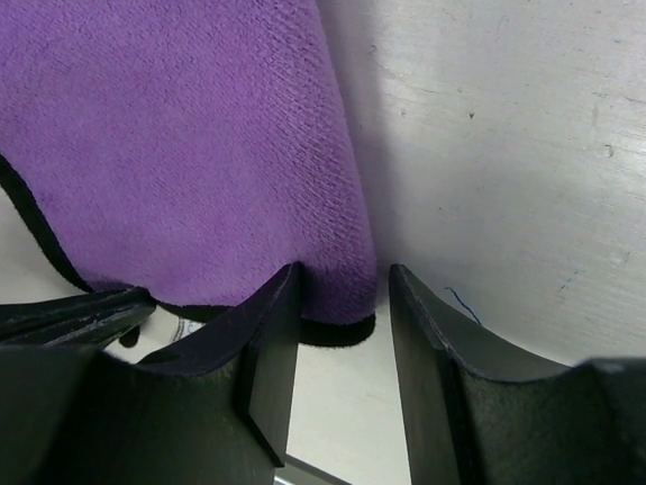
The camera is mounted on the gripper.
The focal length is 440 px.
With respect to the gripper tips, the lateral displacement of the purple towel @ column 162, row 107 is 2 inches left.
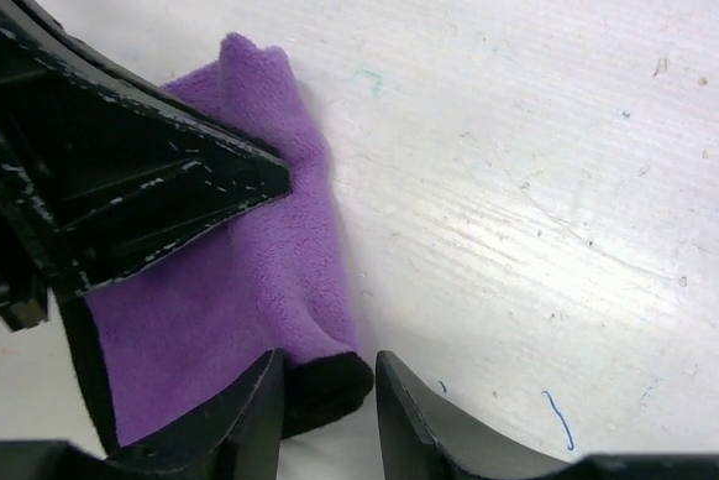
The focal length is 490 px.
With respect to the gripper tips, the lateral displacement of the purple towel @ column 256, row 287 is 1 inch left.
